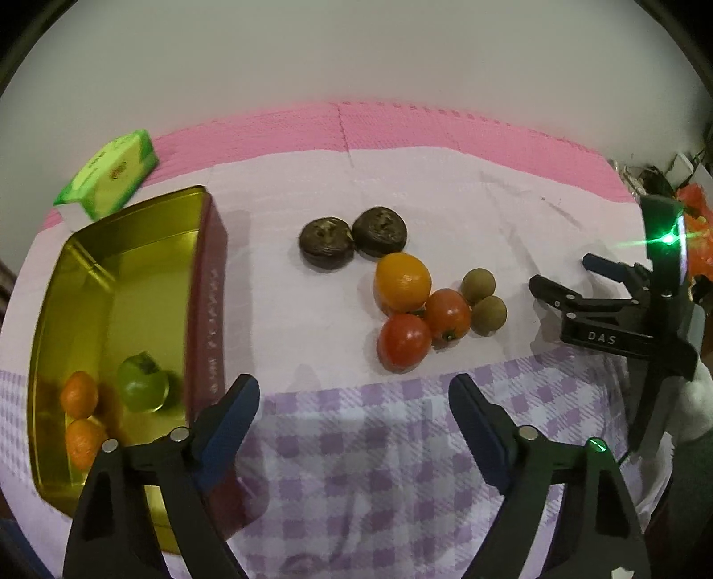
Would you mind estimating how wide the red tomato located at <404, 338> is? -> Looks like 2.9 centimetres.
What's the depth to the dark fruit located at <379, 228>? -> Roughly 18.9 centimetres from the viewpoint.
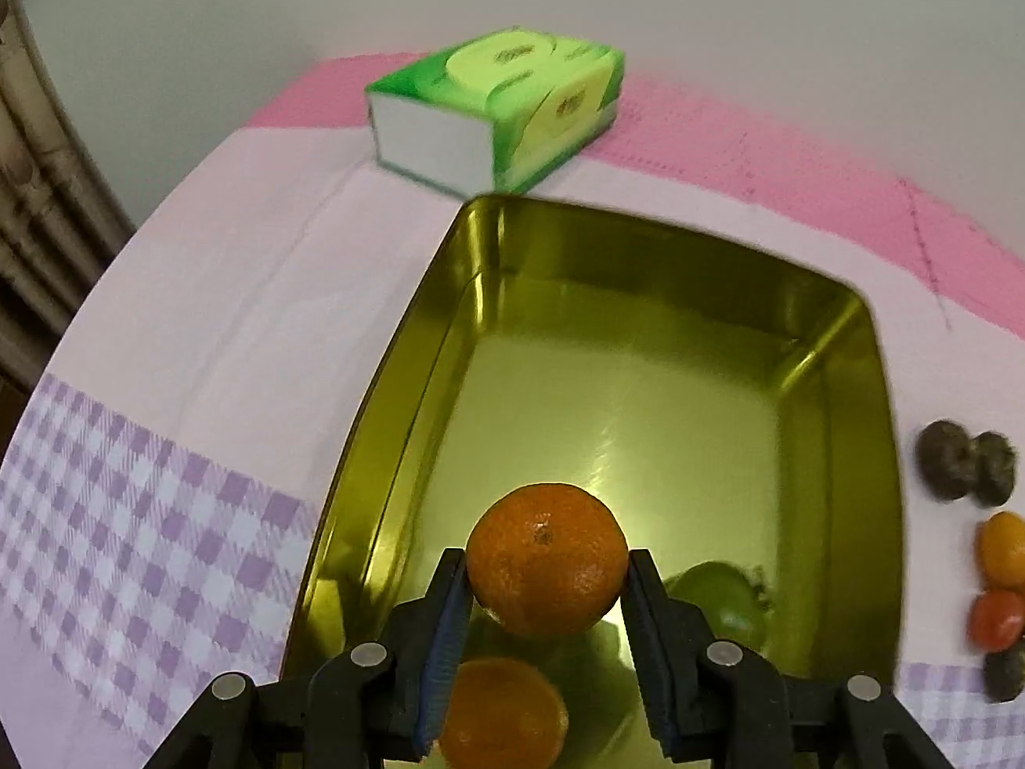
Would you mind estimating how wide the mandarin located at <548, 551> is? -> Looks like 3.7 centimetres.
What's the depth to the dark wrinkled fruit located at <943, 445>? -> Roughly 17.7 centimetres from the viewpoint.
